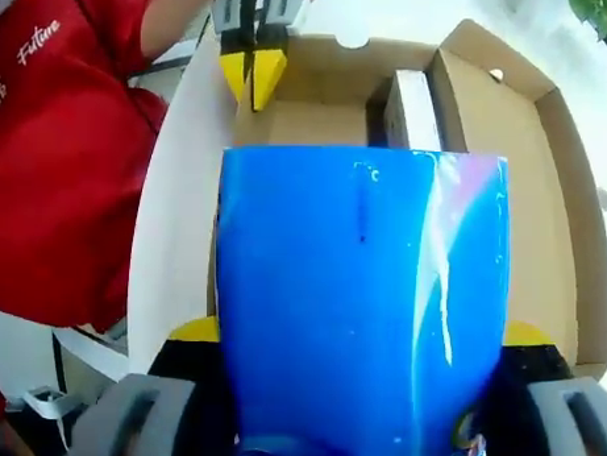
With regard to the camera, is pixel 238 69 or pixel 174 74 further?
pixel 174 74

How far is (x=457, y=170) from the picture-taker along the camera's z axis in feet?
0.230

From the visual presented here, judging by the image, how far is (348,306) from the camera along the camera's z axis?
0.069 meters

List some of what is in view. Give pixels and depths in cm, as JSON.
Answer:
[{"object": "small white carton", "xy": [411, 108], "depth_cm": 18.8}, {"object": "blue pack", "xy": [362, 273], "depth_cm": 7.0}, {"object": "box", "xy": [566, 207], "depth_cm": 17.5}]

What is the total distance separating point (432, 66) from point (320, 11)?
9.79 inches

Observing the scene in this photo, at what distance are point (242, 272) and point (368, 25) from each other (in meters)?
0.392

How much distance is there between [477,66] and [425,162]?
0.209 meters

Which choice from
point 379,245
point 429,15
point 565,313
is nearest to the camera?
point 379,245

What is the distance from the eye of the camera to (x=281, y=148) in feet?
0.260

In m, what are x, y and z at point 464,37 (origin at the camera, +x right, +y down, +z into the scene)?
(0.129, -0.158, 0.160)

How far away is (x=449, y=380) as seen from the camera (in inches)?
2.43

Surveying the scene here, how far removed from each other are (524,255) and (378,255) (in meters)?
0.155

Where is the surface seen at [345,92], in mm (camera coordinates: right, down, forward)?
(39, -133, 247)

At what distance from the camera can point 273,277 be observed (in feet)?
0.243

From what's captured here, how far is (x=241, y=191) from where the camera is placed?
80mm

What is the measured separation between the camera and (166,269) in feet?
0.781

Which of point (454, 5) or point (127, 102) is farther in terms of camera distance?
point (454, 5)

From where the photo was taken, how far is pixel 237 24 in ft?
0.542
